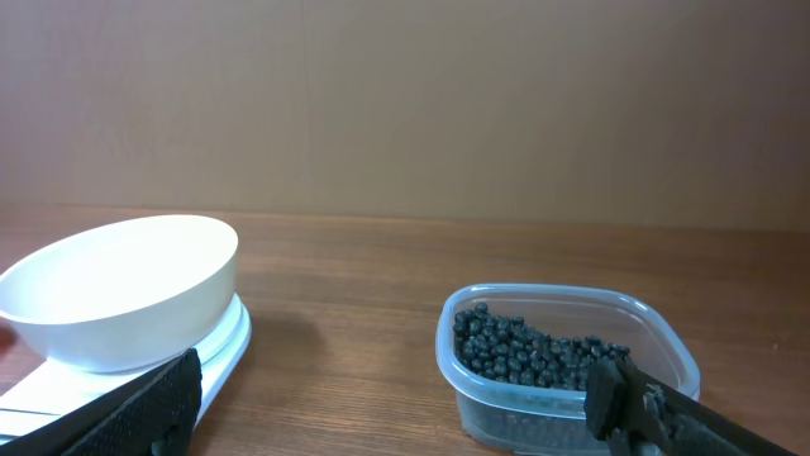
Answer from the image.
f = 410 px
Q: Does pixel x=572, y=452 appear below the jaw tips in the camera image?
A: Yes.
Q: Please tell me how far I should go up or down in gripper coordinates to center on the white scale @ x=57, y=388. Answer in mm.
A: The gripper should go 167 millimetres down.
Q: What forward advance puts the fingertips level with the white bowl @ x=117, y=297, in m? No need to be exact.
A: Looks like 0.24 metres.
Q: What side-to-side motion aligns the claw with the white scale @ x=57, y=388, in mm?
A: Estimate: 260 millimetres to the left.
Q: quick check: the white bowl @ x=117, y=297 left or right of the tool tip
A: I'm going with left.
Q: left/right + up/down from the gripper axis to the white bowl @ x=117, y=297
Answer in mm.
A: Go 259 millimetres to the left and 140 millimetres down.
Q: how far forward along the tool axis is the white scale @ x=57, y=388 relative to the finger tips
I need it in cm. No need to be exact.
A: 16 centimetres more.
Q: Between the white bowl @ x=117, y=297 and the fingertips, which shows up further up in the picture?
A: The white bowl @ x=117, y=297 is further up in the picture.
